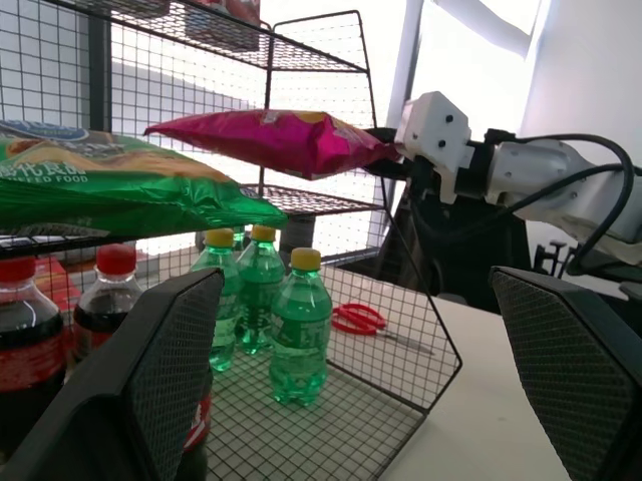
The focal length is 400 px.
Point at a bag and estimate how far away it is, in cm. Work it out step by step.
Pixel: (311, 145)
Edge pixels: (269, 167), (273, 110)
Apparent size = sqrt((273 - 269)**2 + (167 - 110)**2) = 57 px
True size ~ 4.2 cm
Depth = focal length * true size / apparent size = 400 * 4.2 / 57 = 29.5 cm
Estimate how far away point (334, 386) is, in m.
0.444
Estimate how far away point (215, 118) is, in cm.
29.2
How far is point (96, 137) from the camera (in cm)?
26.4
